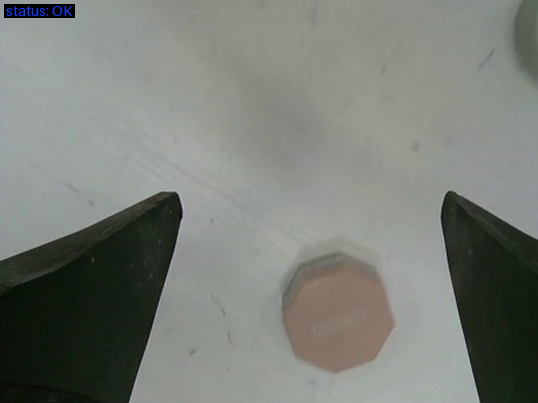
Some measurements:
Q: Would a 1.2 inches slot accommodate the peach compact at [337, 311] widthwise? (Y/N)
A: N.
